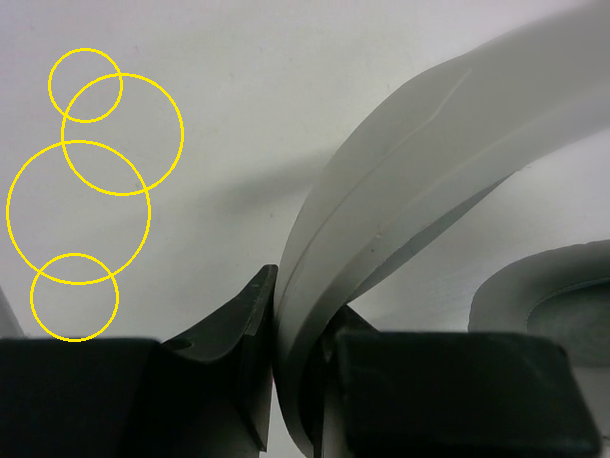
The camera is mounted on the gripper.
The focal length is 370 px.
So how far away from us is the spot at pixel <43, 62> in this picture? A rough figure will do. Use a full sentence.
The camera is separated from the spot at pixel <43, 62> by 31 cm.
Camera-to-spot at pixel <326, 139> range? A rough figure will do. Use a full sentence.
The spot at pixel <326, 139> is at a depth of 30 cm.
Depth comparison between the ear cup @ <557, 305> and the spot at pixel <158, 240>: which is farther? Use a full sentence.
From the camera's viewpoint, the farther of the ear cup @ <557, 305> and the spot at pixel <158, 240> is the spot at pixel <158, 240>.
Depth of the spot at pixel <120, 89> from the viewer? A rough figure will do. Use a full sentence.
From where the picture was taken, the spot at pixel <120, 89> is about 31 cm away.
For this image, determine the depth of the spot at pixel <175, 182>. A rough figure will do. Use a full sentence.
The picture puts the spot at pixel <175, 182> at a depth of 32 cm.
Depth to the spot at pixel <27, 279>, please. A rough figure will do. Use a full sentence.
The camera is separated from the spot at pixel <27, 279> by 35 cm.
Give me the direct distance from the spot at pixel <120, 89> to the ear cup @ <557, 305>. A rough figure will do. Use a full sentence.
The ear cup @ <557, 305> lies at a distance from the spot at pixel <120, 89> of about 34 cm.
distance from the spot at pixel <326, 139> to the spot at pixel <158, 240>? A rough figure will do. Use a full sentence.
The distance from the spot at pixel <326, 139> to the spot at pixel <158, 240> is 17 cm.
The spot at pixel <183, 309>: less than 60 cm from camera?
yes
